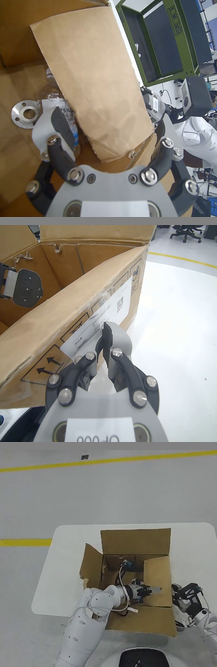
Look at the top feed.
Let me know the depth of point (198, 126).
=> 245mm.
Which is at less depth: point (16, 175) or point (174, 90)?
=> Point (16, 175).
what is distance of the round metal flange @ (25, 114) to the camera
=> 193mm.
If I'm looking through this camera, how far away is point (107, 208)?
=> 47mm.
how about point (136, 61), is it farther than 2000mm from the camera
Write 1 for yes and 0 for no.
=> 0
